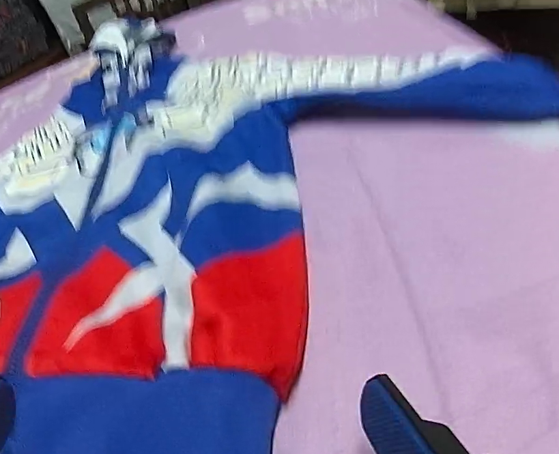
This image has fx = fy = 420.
* **the pink cloth at column 465, row 293 or pixel column 289, row 427 in front:** Pixel column 289, row 427.
* **3D distance between the pink cloth at column 465, row 293 and pixel column 89, row 16:** 43.3 in.
* **pixel column 489, row 343 depth:** 6.9 in.
* **closest to lens, pixel column 342, row 144 or pixel column 89, row 16:** Pixel column 342, row 144.
* **pixel column 63, row 343 depth from viewpoint:** 7.7 in.
